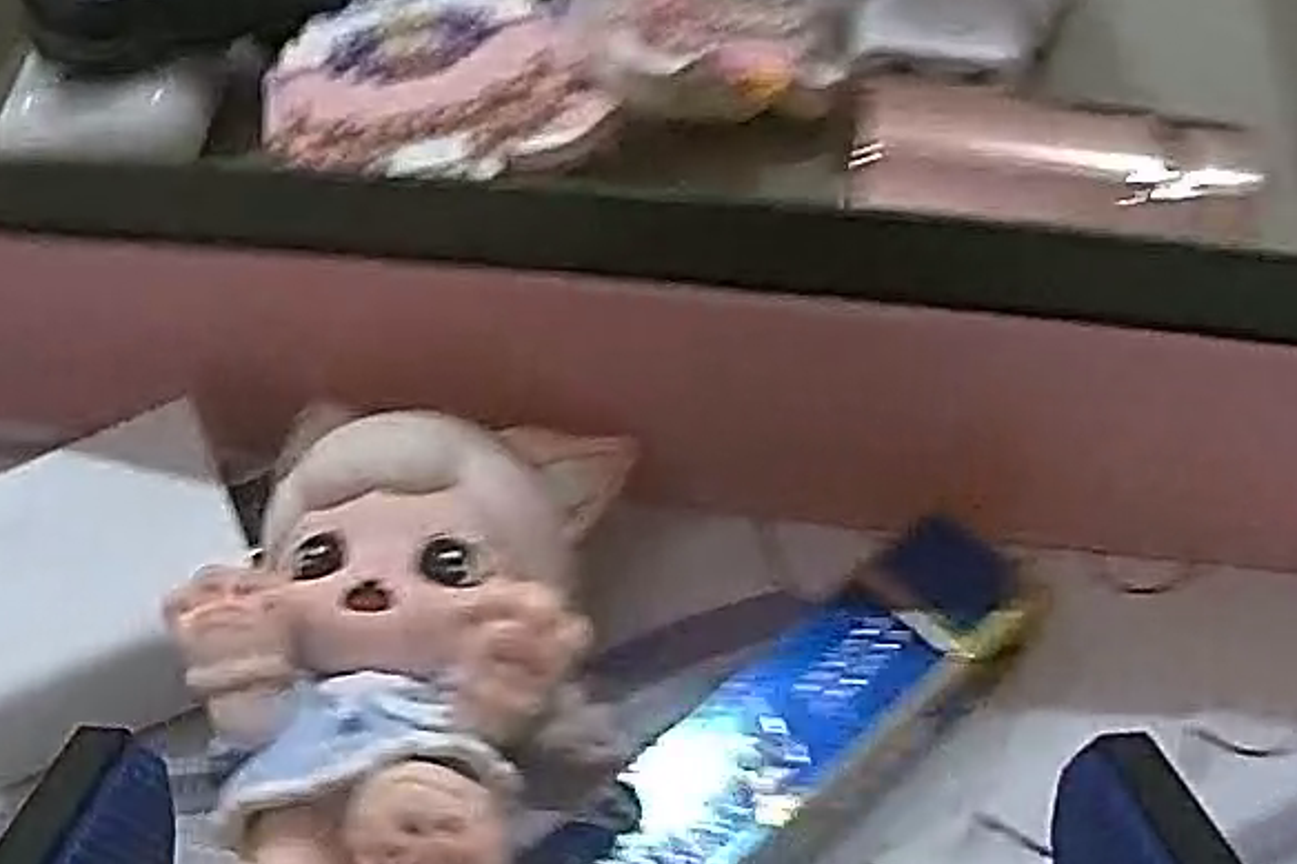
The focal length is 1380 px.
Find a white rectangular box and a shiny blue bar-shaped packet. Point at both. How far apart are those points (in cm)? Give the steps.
White rectangular box: at (65, 596), depth ~ 17.2 cm
Shiny blue bar-shaped packet: at (765, 785), depth ~ 15.5 cm
Gap in the image plane ~ 9.3 cm
Depth gap = 17.2 - 15.5 = 1.7 cm
Total distance = sqrt(gap in the image plane**2 + depth gap**2) = sqrt(9.3**2 + 1.7**2) = 9.5 cm
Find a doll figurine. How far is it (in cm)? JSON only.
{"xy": [387, 674], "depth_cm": 15.1}
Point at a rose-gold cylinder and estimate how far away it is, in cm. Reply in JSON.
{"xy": [1053, 163], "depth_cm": 16.2}
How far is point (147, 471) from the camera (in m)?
0.18
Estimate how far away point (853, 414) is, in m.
0.17
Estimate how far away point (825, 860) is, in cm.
16.0
